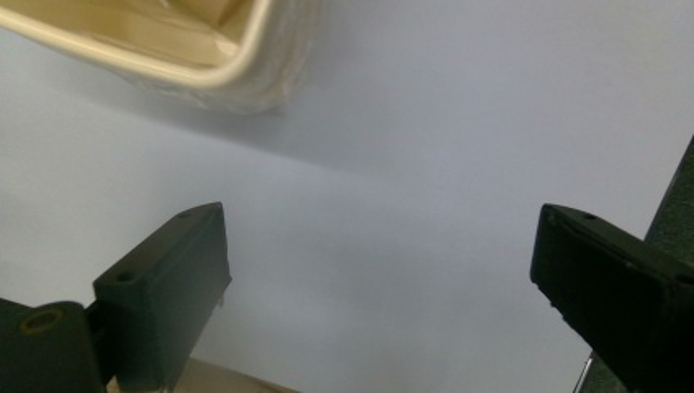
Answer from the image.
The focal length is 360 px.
**Question:** What is the distance between the camera and the spot at pixel 503,76?
(a) 54.0cm
(b) 30.3cm
**Answer:** b

**Question:** Compute the depth of the spot at pixel 337,136 in camera coordinates.
(a) 16.3cm
(b) 30.9cm
**Answer:** b

**Question:** Is the spot at pixel 686,241 set back farther from the camera than the spot at pixel 689,141?
(a) Yes
(b) No
**Answer:** a

